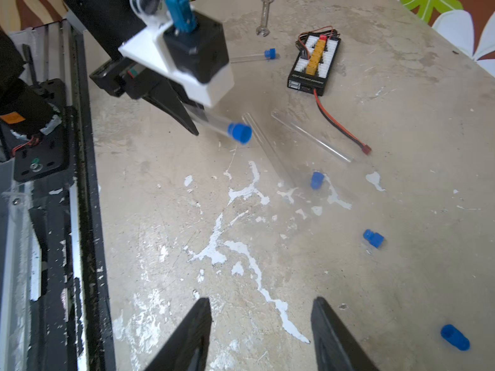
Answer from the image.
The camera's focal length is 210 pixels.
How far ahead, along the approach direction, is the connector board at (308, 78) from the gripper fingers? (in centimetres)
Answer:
35.4 centimetres
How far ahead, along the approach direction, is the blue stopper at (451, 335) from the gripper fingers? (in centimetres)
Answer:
7.4 centimetres
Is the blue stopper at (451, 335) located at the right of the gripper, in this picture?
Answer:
Yes
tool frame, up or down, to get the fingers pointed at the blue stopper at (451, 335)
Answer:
Down
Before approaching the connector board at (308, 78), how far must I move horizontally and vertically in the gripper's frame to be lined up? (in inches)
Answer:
Right: 3.2 inches / up: 3.3 inches
